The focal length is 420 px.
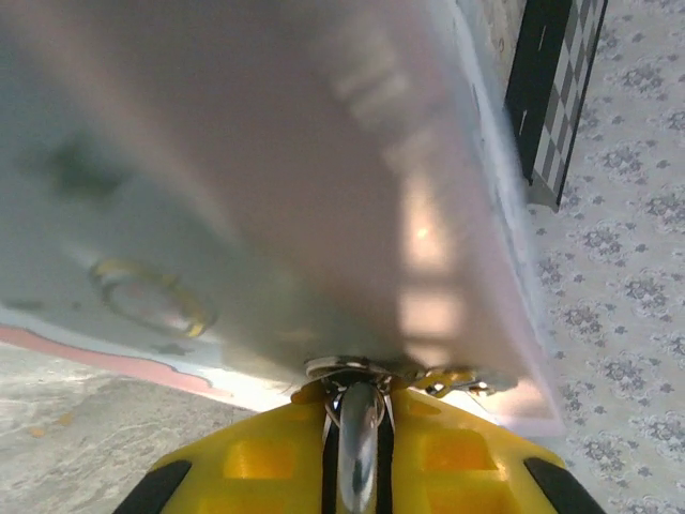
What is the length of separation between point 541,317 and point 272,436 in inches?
25.04

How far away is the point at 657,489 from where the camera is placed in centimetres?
54.1

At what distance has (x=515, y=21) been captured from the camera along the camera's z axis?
0.383m

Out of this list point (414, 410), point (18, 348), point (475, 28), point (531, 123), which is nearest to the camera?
point (414, 410)

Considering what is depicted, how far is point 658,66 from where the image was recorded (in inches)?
22.42

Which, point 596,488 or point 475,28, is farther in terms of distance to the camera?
point 596,488

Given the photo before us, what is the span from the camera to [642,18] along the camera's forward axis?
22.93 inches

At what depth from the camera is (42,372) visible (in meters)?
0.122

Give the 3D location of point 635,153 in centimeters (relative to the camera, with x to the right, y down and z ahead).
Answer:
(40.0, -14.5, 57.8)

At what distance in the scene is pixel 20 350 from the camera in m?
0.116

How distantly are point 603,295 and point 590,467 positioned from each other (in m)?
0.242

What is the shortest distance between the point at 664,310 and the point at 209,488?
658 millimetres

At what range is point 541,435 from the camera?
612mm

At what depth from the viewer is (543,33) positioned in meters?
0.386

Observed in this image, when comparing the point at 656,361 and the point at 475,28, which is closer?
the point at 475,28

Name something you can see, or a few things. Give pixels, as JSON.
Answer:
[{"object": "tin", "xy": [267, 162]}, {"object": "padlock", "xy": [361, 439]}]

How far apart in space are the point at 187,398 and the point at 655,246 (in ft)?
2.042

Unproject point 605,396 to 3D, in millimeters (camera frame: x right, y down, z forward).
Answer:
(358, 193, 578)
